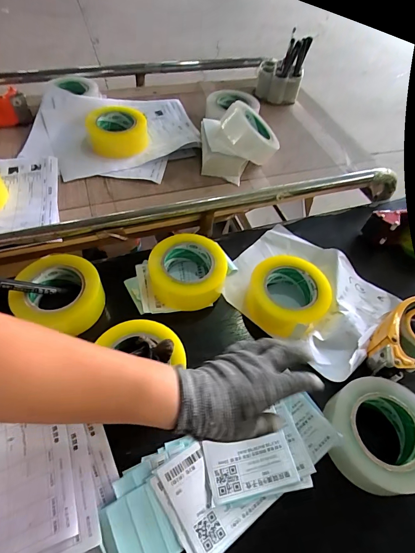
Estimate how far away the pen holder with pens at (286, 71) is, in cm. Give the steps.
Edge pixels: (294, 27), (272, 104)
Physical span: about 20.0 cm
Apparent span = sqrt((294 - 272)^2 + (104 - 27)^2) = 80 px
Focal length: about 320 px
Distance from the camera = focal length * physical span / apparent span = 320 * 20.0 / 80 = 80.0 cm
